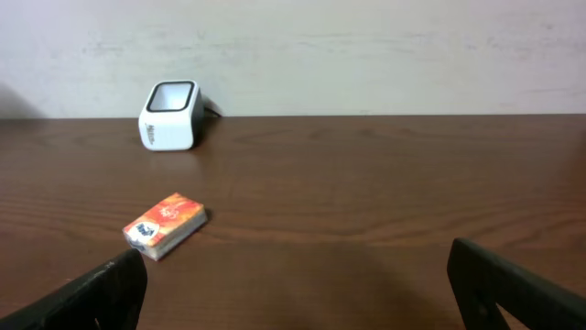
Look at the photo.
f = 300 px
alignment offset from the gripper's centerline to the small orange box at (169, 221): 13 cm left, 11 cm down
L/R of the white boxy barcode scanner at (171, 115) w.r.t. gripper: left
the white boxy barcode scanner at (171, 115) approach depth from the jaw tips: 39 cm
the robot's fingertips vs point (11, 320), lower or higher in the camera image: higher
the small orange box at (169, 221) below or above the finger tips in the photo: above
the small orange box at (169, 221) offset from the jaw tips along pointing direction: 19 cm
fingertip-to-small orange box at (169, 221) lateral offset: 13 cm left
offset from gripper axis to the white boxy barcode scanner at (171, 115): 19 cm left, 6 cm down
